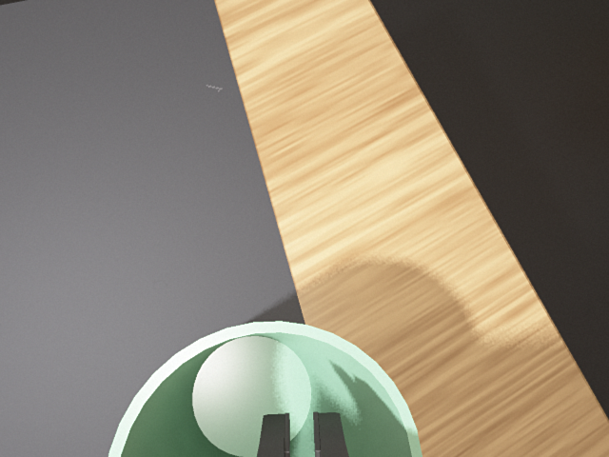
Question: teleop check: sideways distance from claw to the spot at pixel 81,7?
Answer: 10 cm left

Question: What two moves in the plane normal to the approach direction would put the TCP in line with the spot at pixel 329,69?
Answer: 2 cm right / 8 cm up

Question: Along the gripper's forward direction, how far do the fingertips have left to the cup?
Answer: 9 cm

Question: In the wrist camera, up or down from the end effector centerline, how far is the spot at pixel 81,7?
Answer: 11 cm up

